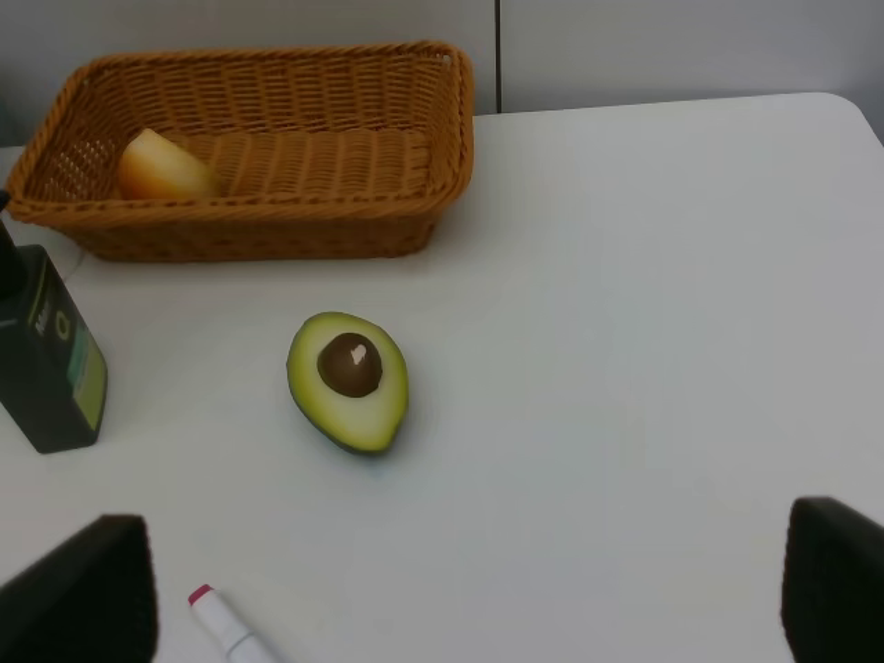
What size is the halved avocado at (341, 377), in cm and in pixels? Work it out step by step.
True size ≈ 7.2 cm
Edge pixels: (288, 351), (404, 409)
Size in pixels = √((404 - 288)² + (409 - 351)²) = 130 px
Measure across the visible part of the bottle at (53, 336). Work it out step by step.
True size ≈ 10.6 cm
Edge pixels: (53, 265), (53, 452)
Size in pixels = 452 - 265 = 187 px
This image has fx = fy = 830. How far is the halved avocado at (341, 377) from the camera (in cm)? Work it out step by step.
Distance = focal length × true size / size in pixels = 830 × 7.2 / 130 = 46.0 cm
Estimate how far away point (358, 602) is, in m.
0.399
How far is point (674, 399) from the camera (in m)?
0.469
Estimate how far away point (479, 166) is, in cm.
63.5
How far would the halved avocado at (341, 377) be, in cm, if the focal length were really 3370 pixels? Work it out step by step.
Distance = focal length × true size / size in pixels = 3370 × 7.2 / 130 = 186.6 cm
